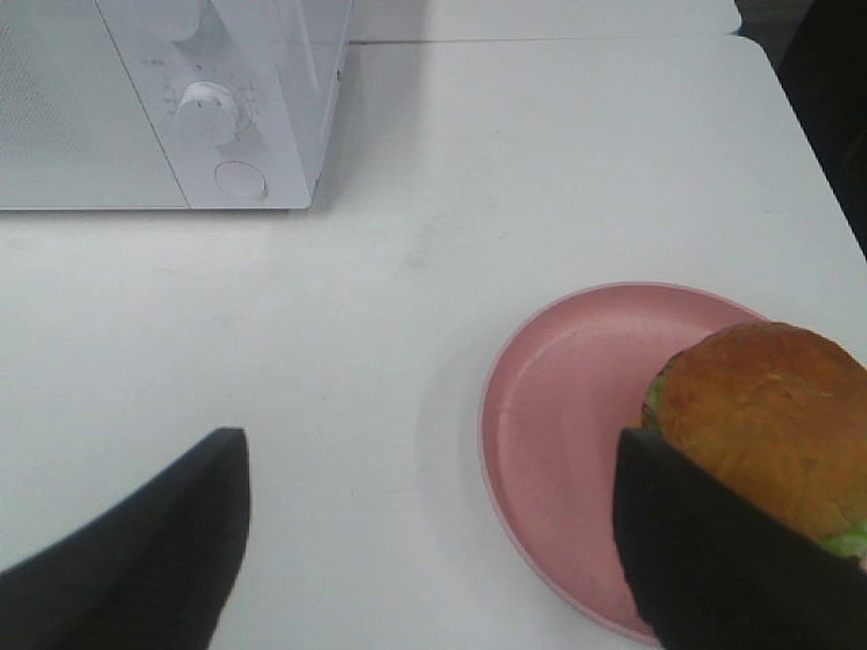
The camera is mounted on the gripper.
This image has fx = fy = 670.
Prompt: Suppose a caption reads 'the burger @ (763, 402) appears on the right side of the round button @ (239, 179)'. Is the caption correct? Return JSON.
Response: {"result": "yes"}

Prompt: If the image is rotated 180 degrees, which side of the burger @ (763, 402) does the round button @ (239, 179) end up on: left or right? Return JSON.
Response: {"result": "right"}

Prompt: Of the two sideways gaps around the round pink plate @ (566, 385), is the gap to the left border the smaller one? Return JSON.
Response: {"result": "no"}

